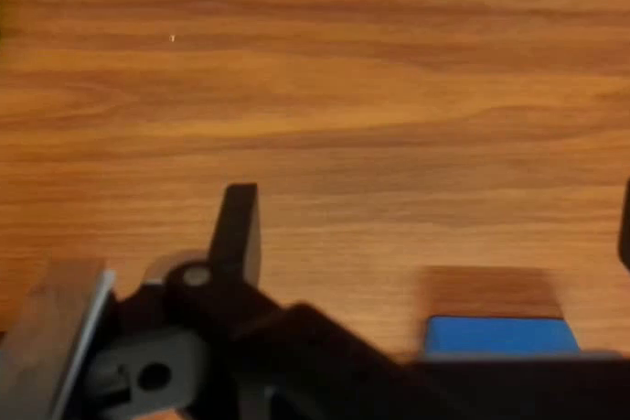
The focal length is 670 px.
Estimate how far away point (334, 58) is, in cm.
24.5
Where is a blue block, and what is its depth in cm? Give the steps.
Pixel: (499, 335)
Edge pixels: (425, 336), (575, 339)
Apparent size = √((575 - 425)² + (339 - 336)²) = 150 px
True size ≈ 6.3 cm
Distance from the camera = focal length × true size / apparent size = 670 × 6.3 / 150 = 28.1 cm
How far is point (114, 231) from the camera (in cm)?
27.8
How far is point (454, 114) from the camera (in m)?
0.253
